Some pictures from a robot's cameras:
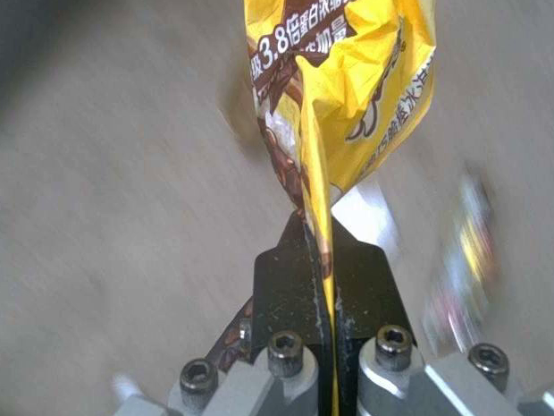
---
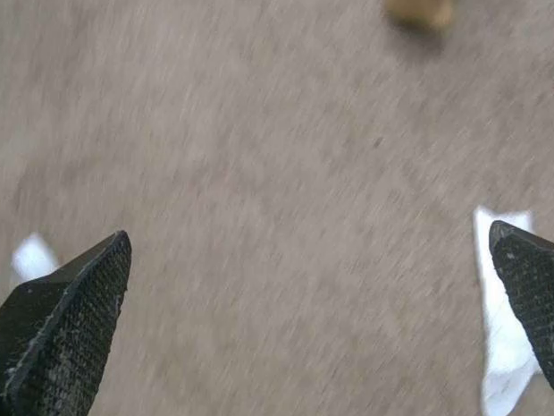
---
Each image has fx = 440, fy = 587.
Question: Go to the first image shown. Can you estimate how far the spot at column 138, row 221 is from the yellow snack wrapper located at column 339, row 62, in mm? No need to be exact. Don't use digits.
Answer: Five hundred twenty-five millimetres.

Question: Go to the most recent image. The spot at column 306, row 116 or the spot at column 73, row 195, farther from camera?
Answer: The spot at column 306, row 116.

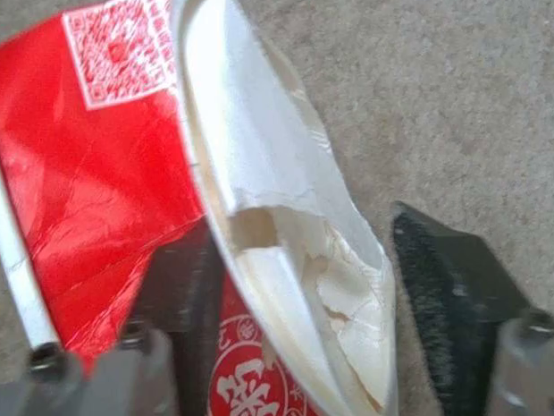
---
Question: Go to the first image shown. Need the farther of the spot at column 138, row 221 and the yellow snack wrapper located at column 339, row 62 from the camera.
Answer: The spot at column 138, row 221.

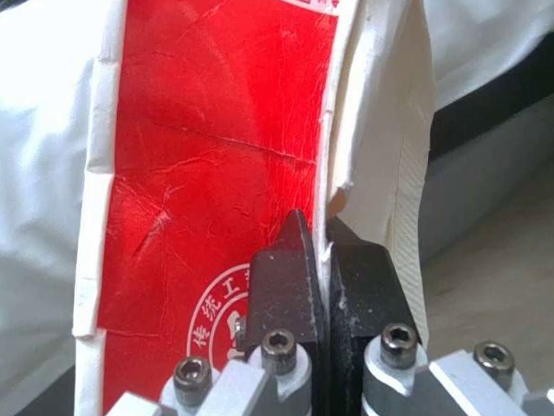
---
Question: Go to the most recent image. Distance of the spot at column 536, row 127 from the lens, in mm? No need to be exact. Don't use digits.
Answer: Seven hundred fifty-three millimetres.

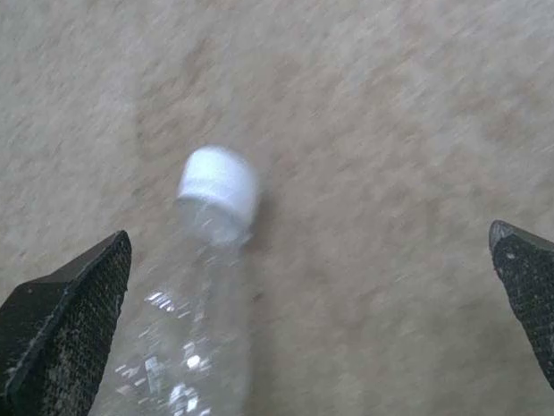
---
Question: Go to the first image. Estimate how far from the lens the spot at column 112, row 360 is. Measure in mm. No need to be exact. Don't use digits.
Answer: Four hundred ninety-eight millimetres.

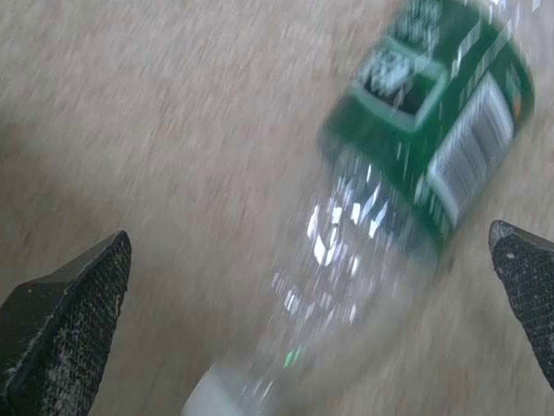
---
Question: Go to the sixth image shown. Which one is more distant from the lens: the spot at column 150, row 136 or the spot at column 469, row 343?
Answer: The spot at column 150, row 136.

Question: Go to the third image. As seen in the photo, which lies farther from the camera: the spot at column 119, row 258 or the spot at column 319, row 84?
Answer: The spot at column 319, row 84.

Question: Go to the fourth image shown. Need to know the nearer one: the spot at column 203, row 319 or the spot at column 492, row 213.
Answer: The spot at column 203, row 319.

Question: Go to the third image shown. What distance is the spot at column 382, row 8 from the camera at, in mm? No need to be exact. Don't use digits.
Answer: One hundred eighty-six millimetres.

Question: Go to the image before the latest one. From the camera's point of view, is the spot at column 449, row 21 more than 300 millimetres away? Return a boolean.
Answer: False

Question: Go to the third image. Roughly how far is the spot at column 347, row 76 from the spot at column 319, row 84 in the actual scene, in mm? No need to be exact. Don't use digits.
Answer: Twelve millimetres.

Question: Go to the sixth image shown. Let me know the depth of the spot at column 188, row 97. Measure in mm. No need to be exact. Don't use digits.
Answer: Two hundred thirty-one millimetres.

